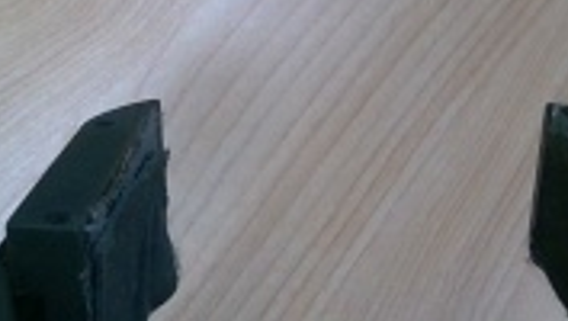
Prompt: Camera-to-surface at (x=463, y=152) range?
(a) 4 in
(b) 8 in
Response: b

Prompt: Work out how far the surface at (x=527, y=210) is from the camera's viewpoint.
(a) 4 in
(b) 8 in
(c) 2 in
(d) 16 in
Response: b

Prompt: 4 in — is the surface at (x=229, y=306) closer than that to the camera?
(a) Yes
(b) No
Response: b

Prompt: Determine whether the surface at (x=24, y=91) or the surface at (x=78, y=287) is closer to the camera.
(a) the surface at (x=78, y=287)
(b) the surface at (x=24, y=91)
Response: a

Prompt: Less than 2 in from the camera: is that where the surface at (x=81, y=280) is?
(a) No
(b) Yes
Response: a

